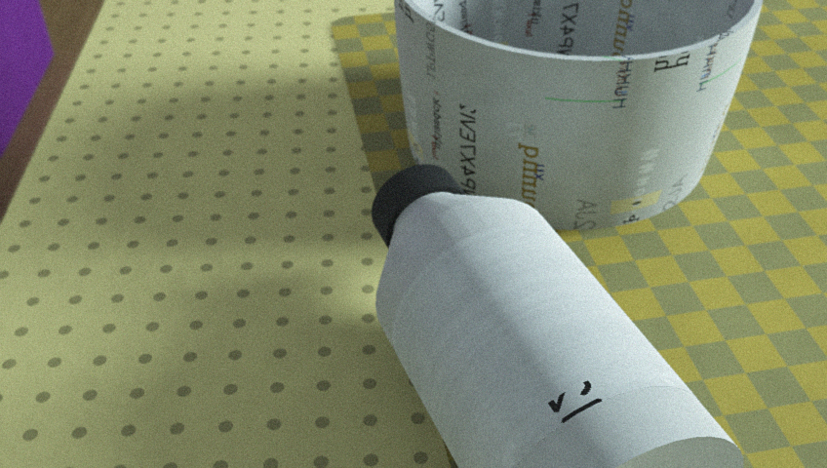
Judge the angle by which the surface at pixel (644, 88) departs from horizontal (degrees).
~88°
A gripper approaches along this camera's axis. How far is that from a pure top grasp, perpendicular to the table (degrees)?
~50°
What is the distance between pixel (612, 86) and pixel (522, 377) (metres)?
~0.119 m
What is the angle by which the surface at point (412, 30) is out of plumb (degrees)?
~2°
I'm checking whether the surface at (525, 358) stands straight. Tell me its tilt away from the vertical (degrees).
~64°
